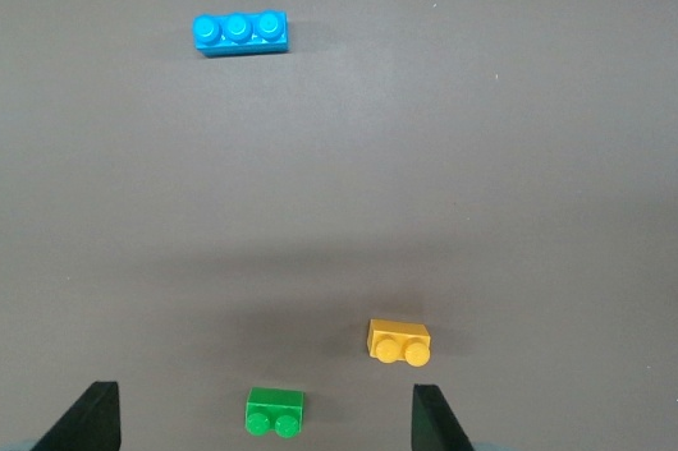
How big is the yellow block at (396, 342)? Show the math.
Actual span ~ 6.6 cm
Endpoints: (367, 339), (429, 346)
Span in the image = sqrt((429 - 367)**2 + (346 - 339)**2) = 62 px
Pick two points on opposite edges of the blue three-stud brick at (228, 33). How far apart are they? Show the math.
Actual span ~ 9.1 cm
Endpoints: (194, 36), (287, 30)
Span in the image = sqrt((287 - 194)**2 + (36 - 30)**2) = 93 px
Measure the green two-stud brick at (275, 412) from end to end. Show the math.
Actual span ~ 6.3 cm
Endpoints: (245, 410), (302, 415)
Span in the image = sqrt((302 - 245)**2 + (415 - 410)**2) = 57 px
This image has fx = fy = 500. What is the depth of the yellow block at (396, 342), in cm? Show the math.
Distance = focal length * actual span / span in the image = 500 * 6.6 / 62 = 53.2 cm
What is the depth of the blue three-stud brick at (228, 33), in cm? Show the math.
Distance = focal length * actual span / span in the image = 500 * 9.1 / 93 = 48.9 cm
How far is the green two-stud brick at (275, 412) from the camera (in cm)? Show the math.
Distance = focal length * actual span / span in the image = 500 * 6.3 / 57 = 55.3 cm
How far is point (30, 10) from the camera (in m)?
0.532
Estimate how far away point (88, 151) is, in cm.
55.2
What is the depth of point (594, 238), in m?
0.552
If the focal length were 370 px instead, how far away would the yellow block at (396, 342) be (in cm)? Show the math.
Distance = focal length * actual span / span in the image = 370 * 6.6 / 62 = 39.4 cm
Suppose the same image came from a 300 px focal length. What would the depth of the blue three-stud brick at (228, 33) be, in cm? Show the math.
Distance = focal length * actual span / span in the image = 300 * 9.1 / 93 = 29.4 cm
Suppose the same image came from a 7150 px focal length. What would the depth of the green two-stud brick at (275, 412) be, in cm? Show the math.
Distance = focal length * actual span / span in the image = 7150 * 6.3 / 57 = 790.3 cm
